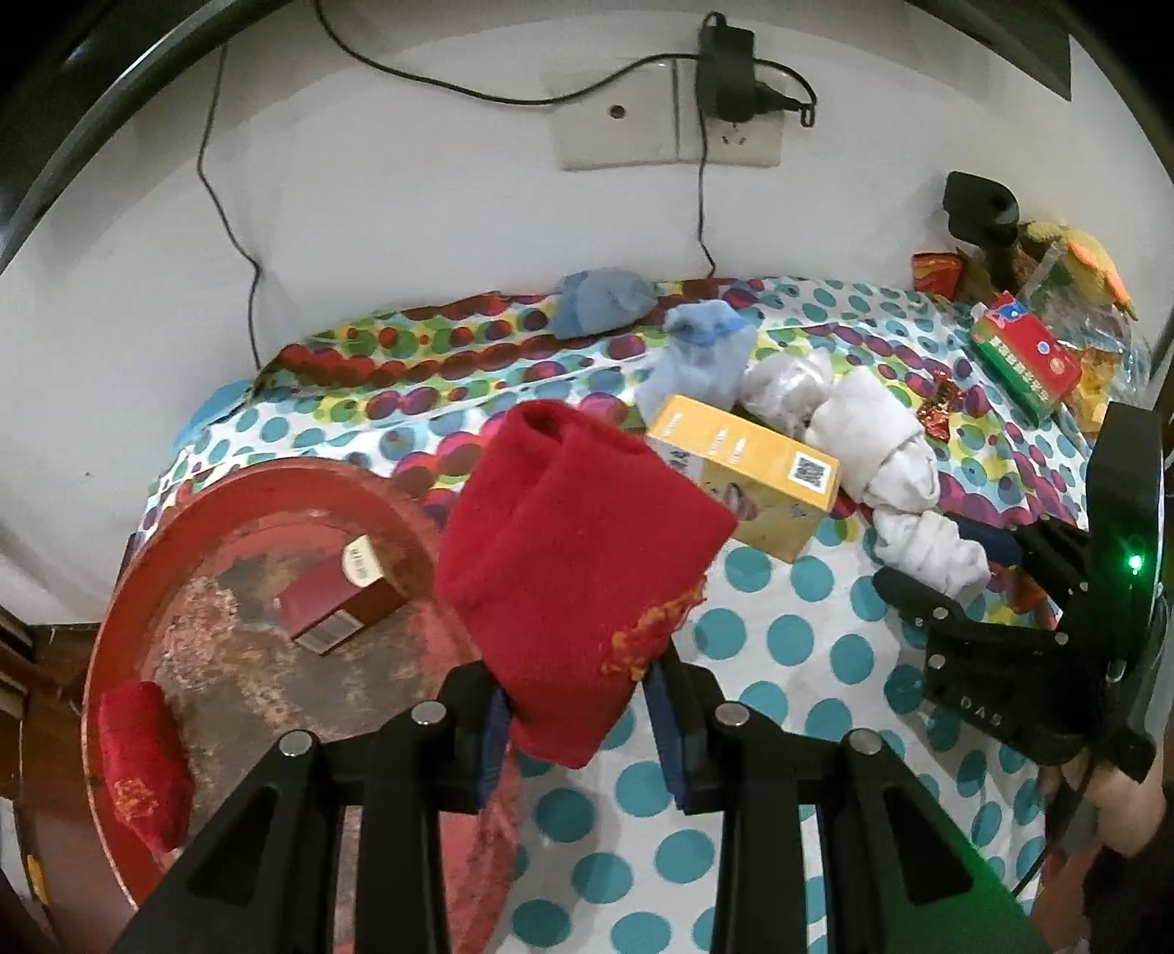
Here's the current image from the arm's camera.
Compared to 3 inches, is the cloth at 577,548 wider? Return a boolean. False
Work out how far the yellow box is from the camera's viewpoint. Roughly 6.7 inches.
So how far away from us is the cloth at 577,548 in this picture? Roughly 3.2 inches.
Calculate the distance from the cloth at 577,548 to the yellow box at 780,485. Roughly 4.9 inches.
